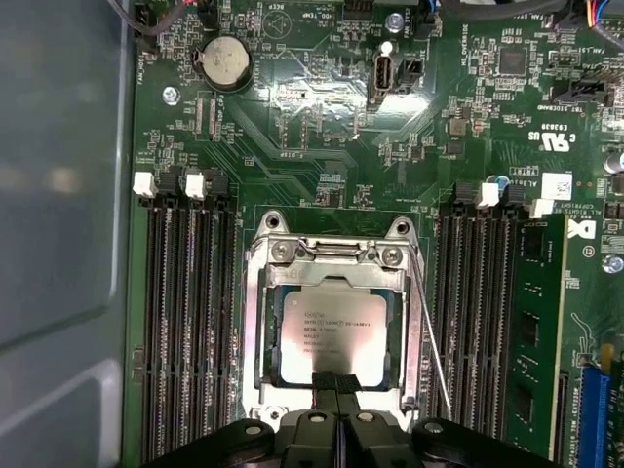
- 3D dist the cpu cover at (258, 332) to the motherboard at (322, 108): 100 millimeters
- depth reading for the surface at (151, 188): 151 millimeters
- depth at the surface at (331, 40): 165 millimeters
- the motherboard at (322, 108) depth from viewpoint: 166 millimeters
- measured depth of the cpu cover at (258, 332): 166 millimeters
- the surface at (469, 215) observed depth: 160 millimeters
